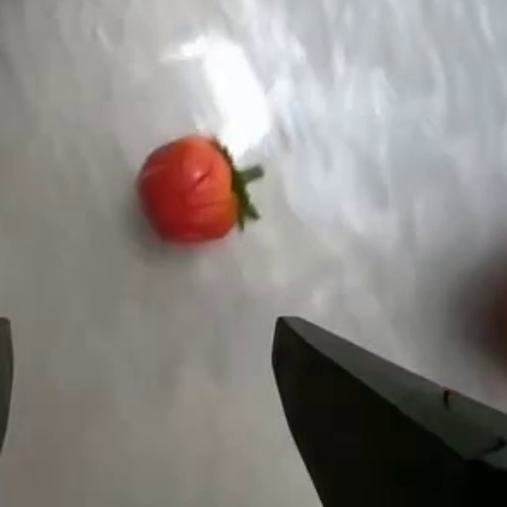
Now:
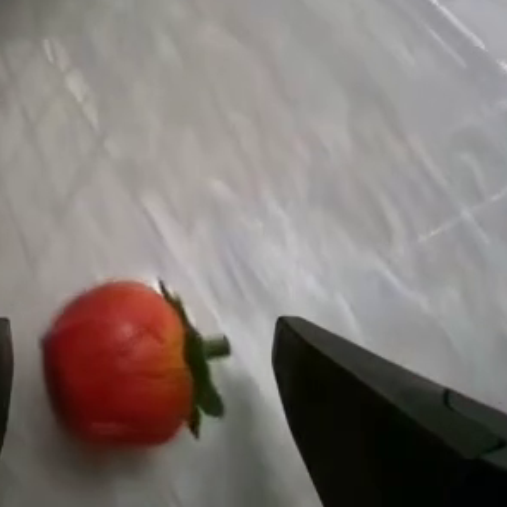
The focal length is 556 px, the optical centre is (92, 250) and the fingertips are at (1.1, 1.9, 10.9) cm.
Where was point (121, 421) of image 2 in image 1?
[187, 231]
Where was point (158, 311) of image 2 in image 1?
[214, 161]
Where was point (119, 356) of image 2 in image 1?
[186, 194]
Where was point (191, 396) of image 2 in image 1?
[236, 211]
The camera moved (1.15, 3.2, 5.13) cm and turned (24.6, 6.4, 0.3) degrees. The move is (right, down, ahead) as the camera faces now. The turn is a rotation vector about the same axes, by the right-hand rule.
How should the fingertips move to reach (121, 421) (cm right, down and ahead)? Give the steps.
Same point in image 1: (187, 231)
Lens distortion: small
With the camera's turn undone = (187, 231) rotated by (-24.6, -6.4, -0.3) degrees = (129, 480)
Disparity in y = 480 - 421 = 59 px
Pixels from centre = 480 - 250 = 230 px
Depth = (focal length × move down - pixels from centre × move ahead) / disparity = (556 × 3.2 - 230 × 5.13) / 59 = (1779.2 - 1179.9) / 59 = 599.3 / 59 = 10.2 cm
Right of the camera = (x - centre x) × depth / focal length = (121 - 92) × 10.2 / 556 = 0.5 cm
Down from the camera = (y - centre y) × depth / focal length = (421 - 250) × 10.2 / 556 = 3.1 cm
Offset = (right, down, depth) - fingertips = (0.5, 3.1, 10.2) - (1.1, 1.9, 10.9) = (-0.6, 1.2, -0.7) cm
Is that point where the fingertips would close? yes
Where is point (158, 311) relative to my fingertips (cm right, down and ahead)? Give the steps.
Same point in image 1: (214, 161)
Lens distortion: small
With the camera's turn undone = (214, 161) rotated by (-24.6, -6.4, -0.3) degrees = (152, 403)
Disparity in y = 403 - 311 = 92 px
Pixels from centre = 403 - 250 = 153 px
Depth = (focal length × move down - pixels from centre × move ahead) / disparity = (556 × 3.2 - 153 × 5.13) / 92 = (1779.2 - 784.89) / 92 = 994.31 / 92 = 10.8 cm
Right of the camera = (x - centre x) × depth / focal length = (158 - 92) × 10.8 / 556 = 1.3 cm
Down from the camera = (y - centre y) × depth / focal length = (311 - 250) × 10.8 / 556 = 1.2 cm
Offset = (right, down, depth) - fingertips = (1.3, 1.2, 10.8) - (1.1, 1.9, 10.9) = (0.2, -0.7, -0.1) cm
Is that point where the fingertips would close? yes
